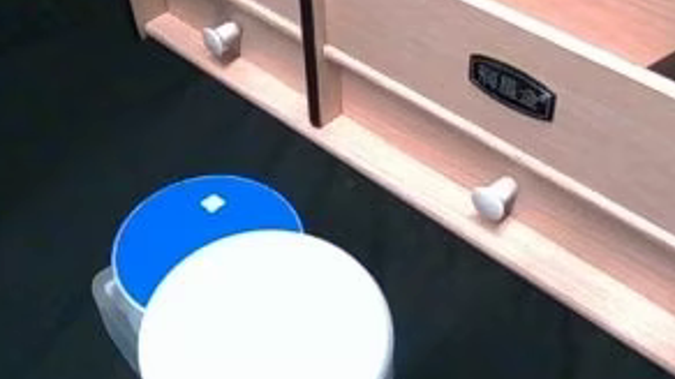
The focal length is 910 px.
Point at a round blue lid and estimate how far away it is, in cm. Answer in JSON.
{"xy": [195, 213], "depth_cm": 26.3}
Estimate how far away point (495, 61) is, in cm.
26.5
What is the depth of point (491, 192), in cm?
29.5
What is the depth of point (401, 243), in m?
0.318
